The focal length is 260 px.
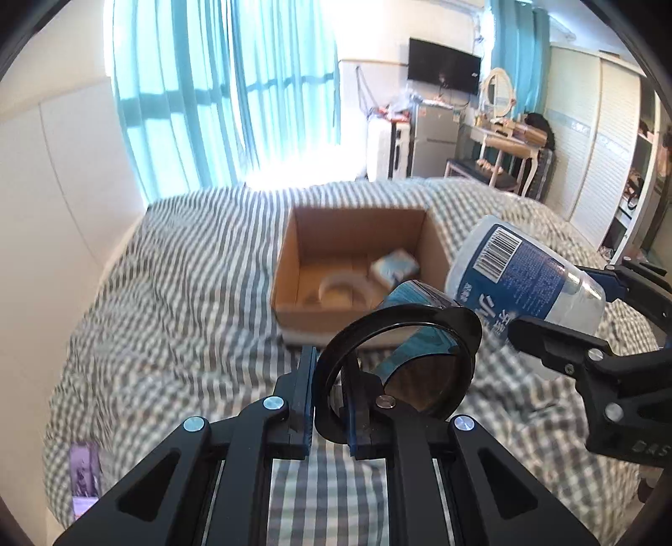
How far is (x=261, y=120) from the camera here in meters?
1.78

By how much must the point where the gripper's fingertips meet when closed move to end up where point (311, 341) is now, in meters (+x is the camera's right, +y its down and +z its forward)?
(-0.019, 0.035, 0.182)

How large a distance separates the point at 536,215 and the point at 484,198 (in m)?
0.23

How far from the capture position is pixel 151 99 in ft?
2.31

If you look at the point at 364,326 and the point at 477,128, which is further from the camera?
the point at 477,128

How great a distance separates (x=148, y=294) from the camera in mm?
409

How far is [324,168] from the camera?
233.5 cm

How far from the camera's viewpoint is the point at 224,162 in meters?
1.59

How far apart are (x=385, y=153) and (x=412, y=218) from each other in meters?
1.97

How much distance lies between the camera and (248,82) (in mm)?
1493

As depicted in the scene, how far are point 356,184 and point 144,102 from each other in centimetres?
99.6

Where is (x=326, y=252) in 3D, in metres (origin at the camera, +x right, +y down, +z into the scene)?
(-0.002, -0.057, 0.446)

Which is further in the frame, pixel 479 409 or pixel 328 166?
pixel 328 166

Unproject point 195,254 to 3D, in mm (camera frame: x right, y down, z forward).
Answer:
(-255, -60, 447)

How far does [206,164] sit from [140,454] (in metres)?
1.61

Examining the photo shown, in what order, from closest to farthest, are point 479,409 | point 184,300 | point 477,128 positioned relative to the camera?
point 479,409, point 184,300, point 477,128

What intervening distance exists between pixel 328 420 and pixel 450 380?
70 millimetres

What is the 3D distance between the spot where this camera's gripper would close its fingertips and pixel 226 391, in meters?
0.20

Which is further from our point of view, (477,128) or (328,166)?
(328,166)

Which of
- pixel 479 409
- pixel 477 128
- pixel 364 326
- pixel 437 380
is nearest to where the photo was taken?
pixel 364 326

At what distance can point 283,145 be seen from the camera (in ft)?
6.78

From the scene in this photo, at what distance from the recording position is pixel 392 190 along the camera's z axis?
1.899ft

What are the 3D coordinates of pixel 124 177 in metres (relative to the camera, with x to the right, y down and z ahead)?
(-0.673, -0.357, 0.600)

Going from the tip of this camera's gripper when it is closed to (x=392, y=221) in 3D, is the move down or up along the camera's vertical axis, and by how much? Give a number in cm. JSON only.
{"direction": "up", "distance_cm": 13.7}

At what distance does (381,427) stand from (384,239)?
38.1cm

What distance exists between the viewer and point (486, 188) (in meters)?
0.50

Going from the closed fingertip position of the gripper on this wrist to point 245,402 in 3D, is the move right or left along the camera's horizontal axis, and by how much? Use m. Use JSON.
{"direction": "left", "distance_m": 0.092}
